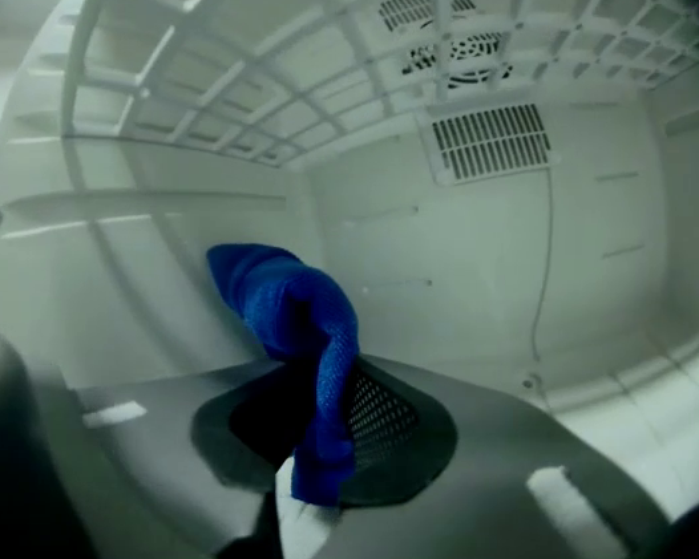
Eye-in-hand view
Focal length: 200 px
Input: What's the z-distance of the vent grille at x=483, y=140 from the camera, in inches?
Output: 4.6 inches
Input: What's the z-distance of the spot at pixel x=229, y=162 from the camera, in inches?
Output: 4.3 inches
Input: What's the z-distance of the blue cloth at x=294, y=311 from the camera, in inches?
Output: 3.5 inches
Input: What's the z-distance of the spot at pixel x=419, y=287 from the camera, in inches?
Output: 6.5 inches
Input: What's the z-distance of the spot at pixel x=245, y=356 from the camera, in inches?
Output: 4.5 inches
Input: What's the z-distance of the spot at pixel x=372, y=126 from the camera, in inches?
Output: 5.5 inches
